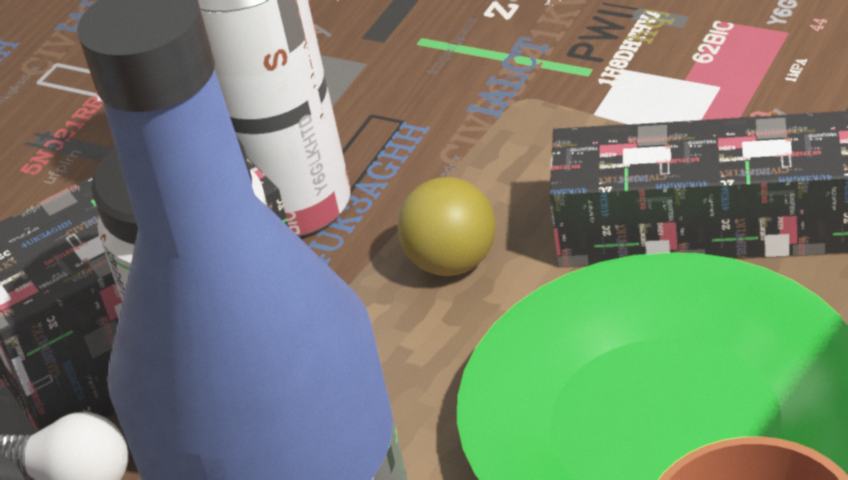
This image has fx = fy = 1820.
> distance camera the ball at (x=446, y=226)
approx. 77.1 cm
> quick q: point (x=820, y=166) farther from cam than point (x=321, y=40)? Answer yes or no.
no
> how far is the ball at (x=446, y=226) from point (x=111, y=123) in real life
approx. 33.4 cm
